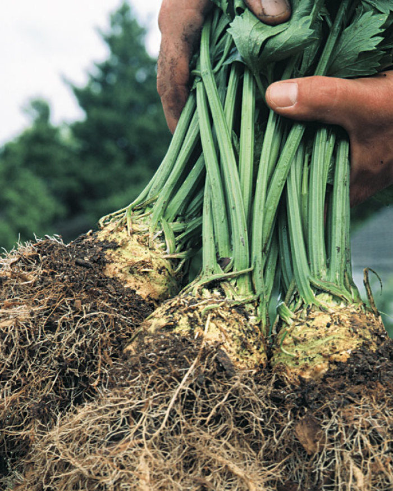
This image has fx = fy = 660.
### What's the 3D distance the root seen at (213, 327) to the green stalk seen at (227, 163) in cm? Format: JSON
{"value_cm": 11.7}

